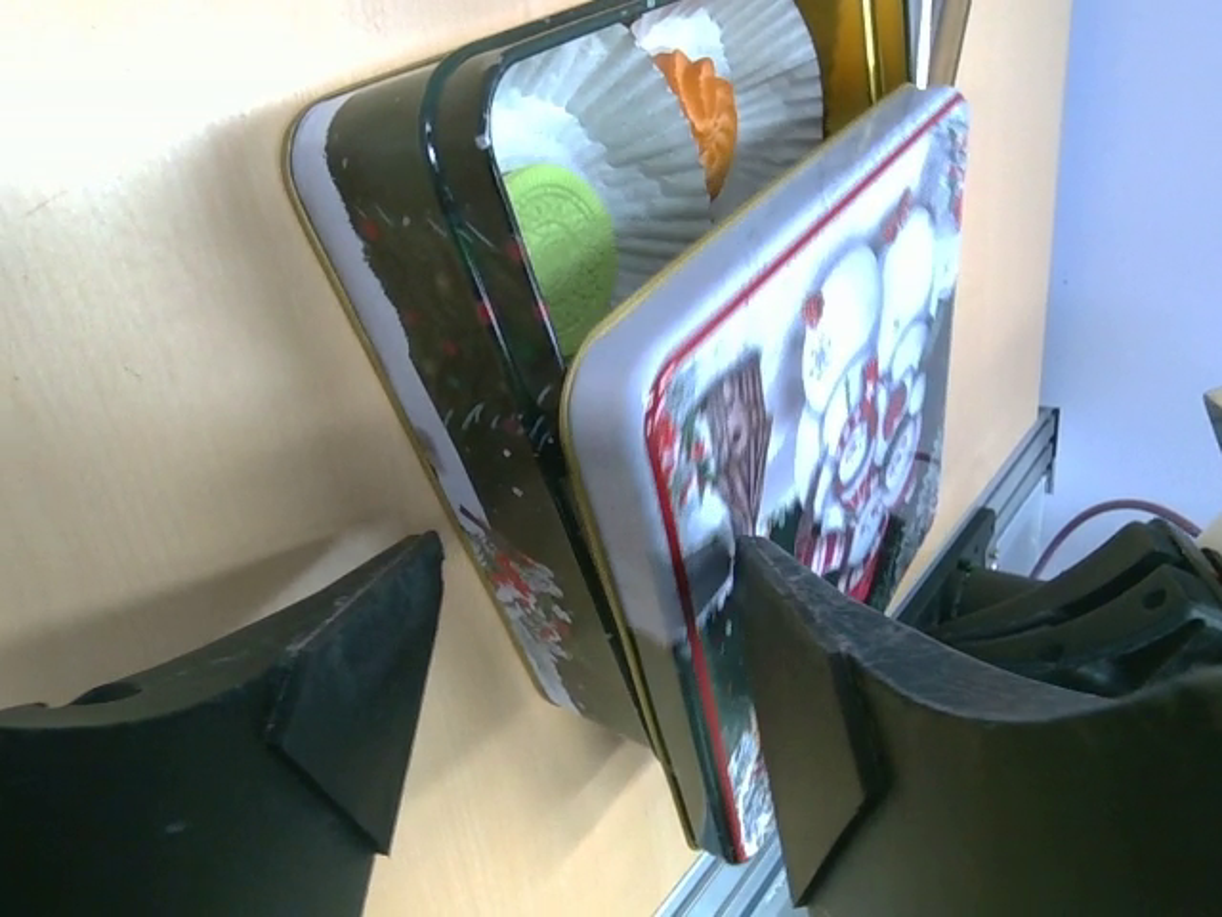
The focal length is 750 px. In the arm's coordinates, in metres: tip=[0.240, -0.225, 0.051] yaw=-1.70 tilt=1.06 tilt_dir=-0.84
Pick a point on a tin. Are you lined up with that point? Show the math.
Tin: at (760, 396)
Going straight down, the gripper lands at: (587, 550)
Gap right in the image ≈ 0.021 m
Gap up in the image ≈ 0.031 m
Image right, in the arm's axes = (cos(yaw), sin(yaw)) = (cos(-1.70), sin(-1.70)) = (-0.129, -0.992)
Image up, in the arm's axes = (-sin(yaw), cos(yaw)) = (0.992, -0.129)
Move = gap right · image right + gap up · image up = 0.021 · (-0.129, -0.992) + 0.031 · (0.992, -0.129) = (0.028, -0.025) m
New position = tip + move = (0.240, -0.225) + (0.028, -0.025) = (0.268, -0.250) m
Length of the move = √(0.028² + (-0.025)²) = 0.038 m
Lined up (within 0.02 m)? 0.038 ≥ 0.02, so no
